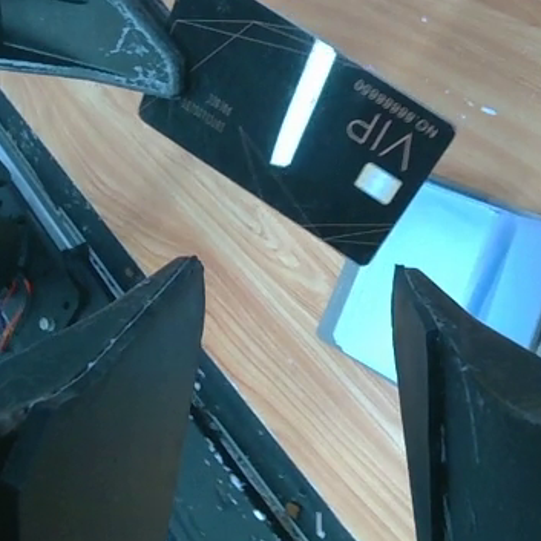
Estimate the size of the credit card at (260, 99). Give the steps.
Physical size ≈ 7.8 cm
Edges: (178, 46), (411, 198)
Size in the image = √((411 − 178)² + (198 − 46)²) = 278 px
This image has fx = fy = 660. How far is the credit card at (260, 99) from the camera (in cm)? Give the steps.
Depth = focal length × physical size ÷ size in the image = 660 × 7.8 ÷ 278 = 18.5 cm
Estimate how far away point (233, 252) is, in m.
0.410
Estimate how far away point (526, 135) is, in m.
0.320
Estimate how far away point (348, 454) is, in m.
0.337
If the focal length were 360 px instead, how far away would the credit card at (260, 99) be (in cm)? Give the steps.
Depth = focal length × physical size ÷ size in the image = 360 × 7.8 ÷ 278 = 10.1 cm
